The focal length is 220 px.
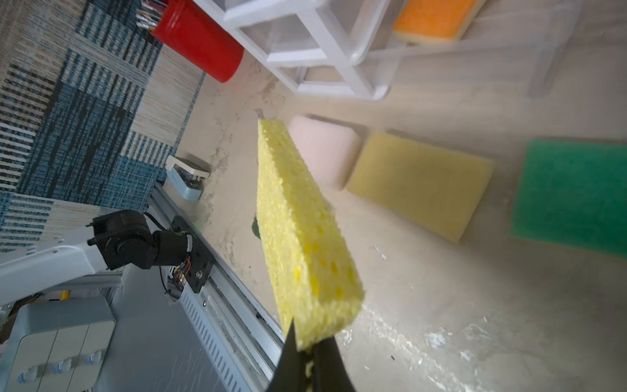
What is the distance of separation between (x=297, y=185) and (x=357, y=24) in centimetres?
19.5

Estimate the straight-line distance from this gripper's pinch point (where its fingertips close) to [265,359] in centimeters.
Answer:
26.6

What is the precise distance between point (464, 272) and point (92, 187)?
810mm

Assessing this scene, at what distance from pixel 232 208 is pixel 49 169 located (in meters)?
0.483

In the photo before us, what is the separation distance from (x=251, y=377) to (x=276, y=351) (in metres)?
0.052

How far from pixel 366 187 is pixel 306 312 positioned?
0.642ft

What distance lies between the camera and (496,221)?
0.187 m

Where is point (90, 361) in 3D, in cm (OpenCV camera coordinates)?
(-56.3, 40.2, 56.5)

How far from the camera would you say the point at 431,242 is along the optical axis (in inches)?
8.38

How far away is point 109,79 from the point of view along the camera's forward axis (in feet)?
1.767

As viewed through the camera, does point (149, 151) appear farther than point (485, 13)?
Yes

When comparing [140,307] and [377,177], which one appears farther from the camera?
[140,307]

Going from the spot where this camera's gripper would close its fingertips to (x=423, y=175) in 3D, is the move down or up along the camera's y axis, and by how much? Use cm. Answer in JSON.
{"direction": "up", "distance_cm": 6.8}

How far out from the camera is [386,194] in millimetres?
236

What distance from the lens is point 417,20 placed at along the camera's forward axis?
0.235m

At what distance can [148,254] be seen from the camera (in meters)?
0.382

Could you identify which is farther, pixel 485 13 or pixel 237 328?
pixel 237 328

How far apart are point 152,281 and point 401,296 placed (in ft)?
1.914

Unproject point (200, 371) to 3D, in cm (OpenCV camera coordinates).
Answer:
(-18.2, 27.4, 36.5)

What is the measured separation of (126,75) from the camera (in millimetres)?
557

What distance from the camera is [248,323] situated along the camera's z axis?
331 millimetres

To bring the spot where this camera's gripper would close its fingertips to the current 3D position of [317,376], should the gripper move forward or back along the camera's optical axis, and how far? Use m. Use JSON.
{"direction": "back", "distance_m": 0.034}

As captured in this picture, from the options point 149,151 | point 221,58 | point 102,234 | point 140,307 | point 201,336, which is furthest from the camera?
point 149,151

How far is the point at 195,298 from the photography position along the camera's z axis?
417mm

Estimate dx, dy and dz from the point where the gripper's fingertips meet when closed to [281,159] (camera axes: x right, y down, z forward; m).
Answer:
(-0.015, -0.067, 0.015)

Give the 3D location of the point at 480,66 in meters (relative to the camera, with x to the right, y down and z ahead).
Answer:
(0.170, -0.118, 0.219)

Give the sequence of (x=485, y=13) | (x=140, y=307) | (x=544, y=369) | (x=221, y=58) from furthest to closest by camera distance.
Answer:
(x=140, y=307), (x=221, y=58), (x=485, y=13), (x=544, y=369)
